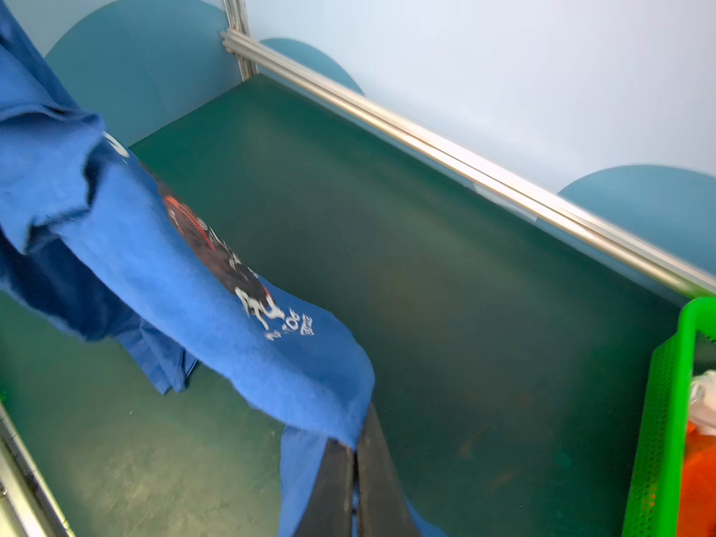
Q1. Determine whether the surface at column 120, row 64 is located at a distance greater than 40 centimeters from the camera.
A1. Yes

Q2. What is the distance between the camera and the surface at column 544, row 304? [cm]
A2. 50.1

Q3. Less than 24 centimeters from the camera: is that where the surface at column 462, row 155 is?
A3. No

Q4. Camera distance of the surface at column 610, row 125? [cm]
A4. 39.6

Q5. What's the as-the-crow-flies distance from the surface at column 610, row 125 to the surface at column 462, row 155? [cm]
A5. 20.3

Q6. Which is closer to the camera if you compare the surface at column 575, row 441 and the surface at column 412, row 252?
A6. surface at column 575, row 441

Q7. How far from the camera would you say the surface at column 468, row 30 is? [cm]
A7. 41.4

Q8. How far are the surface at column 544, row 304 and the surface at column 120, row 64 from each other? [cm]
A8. 86.1

